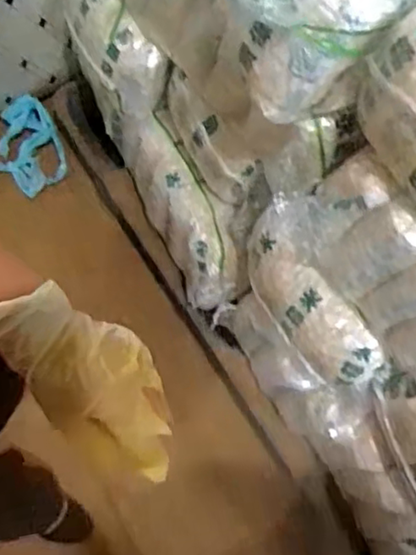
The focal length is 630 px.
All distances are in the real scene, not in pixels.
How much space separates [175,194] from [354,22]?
546 millimetres

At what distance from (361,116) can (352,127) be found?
9.9 cm

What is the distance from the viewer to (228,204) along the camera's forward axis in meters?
1.11

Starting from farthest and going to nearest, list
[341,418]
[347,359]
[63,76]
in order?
[63,76] → [341,418] → [347,359]

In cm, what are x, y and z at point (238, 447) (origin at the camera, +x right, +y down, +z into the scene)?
(6.0, 34.2, 132.8)

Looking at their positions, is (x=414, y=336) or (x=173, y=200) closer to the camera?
(x=414, y=336)

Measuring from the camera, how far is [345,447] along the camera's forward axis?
1.03m

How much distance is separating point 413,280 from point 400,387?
18.2cm

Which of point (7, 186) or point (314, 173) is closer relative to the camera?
point (314, 173)

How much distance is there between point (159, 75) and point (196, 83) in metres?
0.10

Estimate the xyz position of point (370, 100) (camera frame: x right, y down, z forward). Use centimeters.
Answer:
(18.1, -19.9, 71.0)

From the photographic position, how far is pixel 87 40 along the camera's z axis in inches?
42.78

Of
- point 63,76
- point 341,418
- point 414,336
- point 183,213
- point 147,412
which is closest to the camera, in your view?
point 147,412

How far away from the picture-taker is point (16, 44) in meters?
1.28

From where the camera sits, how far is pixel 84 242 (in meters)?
1.46

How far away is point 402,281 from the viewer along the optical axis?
0.81 m

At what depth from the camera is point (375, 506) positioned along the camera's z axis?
102.6 cm

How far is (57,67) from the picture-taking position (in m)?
1.37

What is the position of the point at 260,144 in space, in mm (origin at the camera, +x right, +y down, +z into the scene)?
(78, -200, 950)

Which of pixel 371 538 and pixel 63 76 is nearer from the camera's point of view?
pixel 371 538

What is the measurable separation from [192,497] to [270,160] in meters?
0.74

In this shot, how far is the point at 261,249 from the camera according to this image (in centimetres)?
97.9

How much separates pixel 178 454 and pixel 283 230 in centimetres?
61.6
